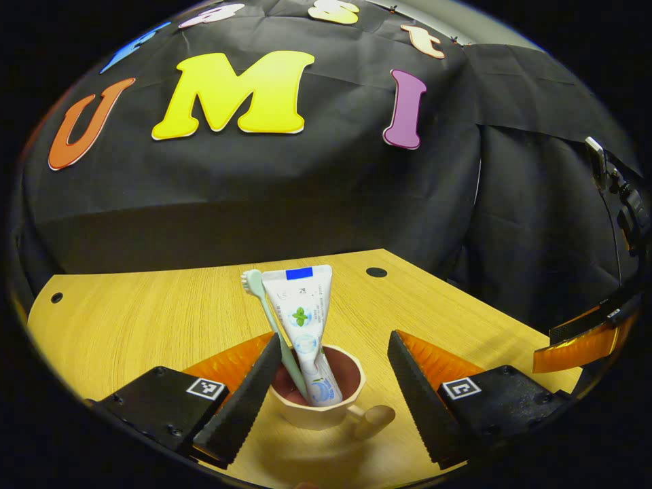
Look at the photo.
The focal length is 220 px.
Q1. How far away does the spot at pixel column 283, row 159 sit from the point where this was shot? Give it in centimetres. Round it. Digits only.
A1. 44

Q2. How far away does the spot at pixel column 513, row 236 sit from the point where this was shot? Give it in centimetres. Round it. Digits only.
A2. 54

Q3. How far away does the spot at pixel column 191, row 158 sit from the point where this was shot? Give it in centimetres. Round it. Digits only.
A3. 36

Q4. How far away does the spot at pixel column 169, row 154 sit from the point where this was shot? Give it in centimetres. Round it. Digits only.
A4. 33

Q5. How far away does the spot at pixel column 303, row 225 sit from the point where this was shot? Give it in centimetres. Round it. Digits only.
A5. 54

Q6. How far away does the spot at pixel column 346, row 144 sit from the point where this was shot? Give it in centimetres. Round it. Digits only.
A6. 48

